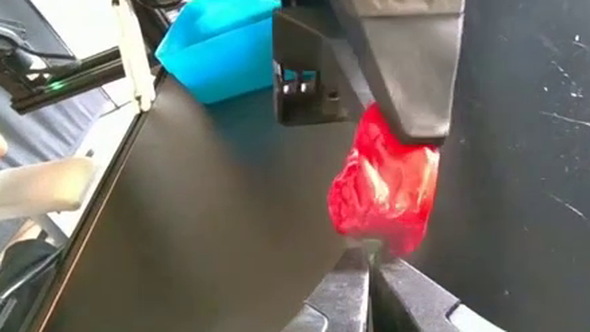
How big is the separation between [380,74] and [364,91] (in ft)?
0.058

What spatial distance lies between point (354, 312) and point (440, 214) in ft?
0.655

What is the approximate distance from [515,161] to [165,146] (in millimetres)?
327

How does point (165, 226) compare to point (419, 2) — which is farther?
point (165, 226)

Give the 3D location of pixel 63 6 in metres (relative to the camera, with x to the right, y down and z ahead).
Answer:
(-1.074, -0.744, 2.174)

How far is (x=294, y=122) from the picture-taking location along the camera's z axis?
0.225m

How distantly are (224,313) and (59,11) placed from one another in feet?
7.563

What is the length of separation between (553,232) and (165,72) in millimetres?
506

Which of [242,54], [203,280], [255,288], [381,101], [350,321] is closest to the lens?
[350,321]

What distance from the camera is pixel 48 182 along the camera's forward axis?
0.710m

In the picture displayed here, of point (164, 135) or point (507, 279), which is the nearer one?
point (507, 279)

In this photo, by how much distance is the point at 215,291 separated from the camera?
11.26 inches

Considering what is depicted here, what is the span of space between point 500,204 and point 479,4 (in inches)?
9.38

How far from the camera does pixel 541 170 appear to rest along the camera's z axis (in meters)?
0.244

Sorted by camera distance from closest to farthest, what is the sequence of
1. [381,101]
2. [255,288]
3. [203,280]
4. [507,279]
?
[381,101], [507,279], [255,288], [203,280]

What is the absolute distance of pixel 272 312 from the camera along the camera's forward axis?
25.5 cm

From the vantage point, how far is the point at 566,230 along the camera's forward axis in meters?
0.213

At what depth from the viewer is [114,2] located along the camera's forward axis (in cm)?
53.3

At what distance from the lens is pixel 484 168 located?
10.38 inches

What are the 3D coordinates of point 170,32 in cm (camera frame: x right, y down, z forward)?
(-12.6, -13.6, 46.8)

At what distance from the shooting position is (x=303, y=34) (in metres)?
0.149

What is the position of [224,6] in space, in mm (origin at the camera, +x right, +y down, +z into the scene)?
(-79, -182, 516)

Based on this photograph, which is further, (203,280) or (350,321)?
(203,280)
